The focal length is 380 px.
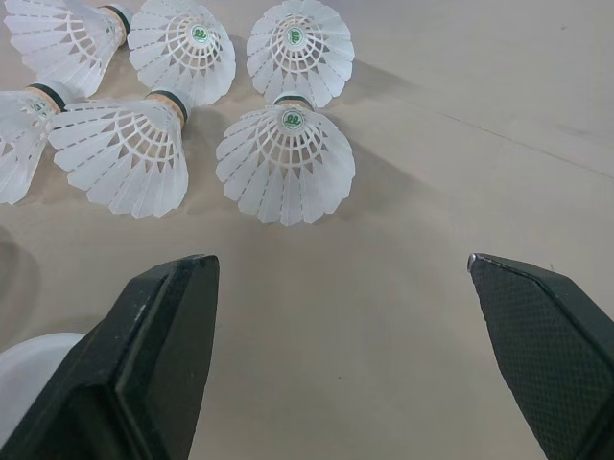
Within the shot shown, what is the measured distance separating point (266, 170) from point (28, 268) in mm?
118

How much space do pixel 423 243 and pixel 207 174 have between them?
11.8cm

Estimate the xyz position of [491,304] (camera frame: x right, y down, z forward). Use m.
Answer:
(0.044, 0.018, 0.091)

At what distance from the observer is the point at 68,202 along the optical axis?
0.19 meters

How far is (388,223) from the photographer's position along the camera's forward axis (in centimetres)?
18.7

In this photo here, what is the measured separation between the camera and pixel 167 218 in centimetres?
18.7

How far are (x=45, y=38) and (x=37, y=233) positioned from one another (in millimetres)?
141

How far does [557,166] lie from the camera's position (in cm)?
21.2

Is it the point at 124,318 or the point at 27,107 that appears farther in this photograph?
the point at 27,107

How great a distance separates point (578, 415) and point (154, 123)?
0.674 feet

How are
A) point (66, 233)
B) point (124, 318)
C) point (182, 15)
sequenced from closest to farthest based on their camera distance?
point (124, 318), point (66, 233), point (182, 15)

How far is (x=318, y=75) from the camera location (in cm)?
24.5

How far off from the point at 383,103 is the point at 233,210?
0.12m

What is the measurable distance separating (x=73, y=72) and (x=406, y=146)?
0.21m

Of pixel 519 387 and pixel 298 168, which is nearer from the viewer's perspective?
pixel 519 387

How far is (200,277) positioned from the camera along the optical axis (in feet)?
0.27

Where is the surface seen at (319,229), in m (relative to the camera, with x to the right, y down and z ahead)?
(0.006, -0.001, 0.185)

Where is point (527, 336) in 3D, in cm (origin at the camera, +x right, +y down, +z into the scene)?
(4.5, 2.2, 7.7)

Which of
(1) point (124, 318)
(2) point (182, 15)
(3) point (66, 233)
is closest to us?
(1) point (124, 318)

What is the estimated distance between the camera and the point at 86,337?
62mm

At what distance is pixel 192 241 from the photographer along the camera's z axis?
0.18 m

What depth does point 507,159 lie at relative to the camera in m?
0.21

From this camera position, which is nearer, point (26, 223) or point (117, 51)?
point (26, 223)
